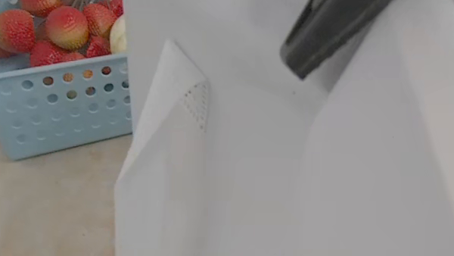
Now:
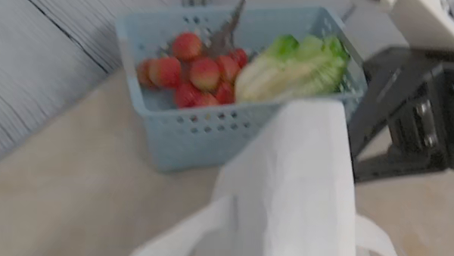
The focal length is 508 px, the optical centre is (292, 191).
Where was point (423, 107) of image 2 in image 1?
moved
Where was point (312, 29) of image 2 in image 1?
out of view
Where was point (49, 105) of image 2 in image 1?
out of view
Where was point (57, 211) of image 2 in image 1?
out of view
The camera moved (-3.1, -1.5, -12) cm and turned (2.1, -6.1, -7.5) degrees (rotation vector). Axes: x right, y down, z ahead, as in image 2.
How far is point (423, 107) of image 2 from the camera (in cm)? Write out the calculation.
Same point in image 1: it moved, so can't triangulate
Depth ≈ 31.3 cm
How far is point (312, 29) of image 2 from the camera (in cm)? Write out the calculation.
Same point in image 1: out of view, so can't triangulate
Depth ≈ 69.9 cm
